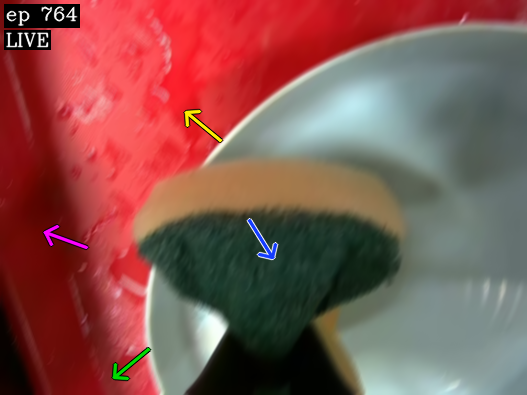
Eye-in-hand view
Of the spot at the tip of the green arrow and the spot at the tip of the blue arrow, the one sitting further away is the spot at the tip of the green arrow.
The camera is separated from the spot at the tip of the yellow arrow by 11.0 cm.
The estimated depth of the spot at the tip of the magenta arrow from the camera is 11.8 cm.
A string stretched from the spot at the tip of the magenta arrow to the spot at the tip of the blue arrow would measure 8.9 cm.
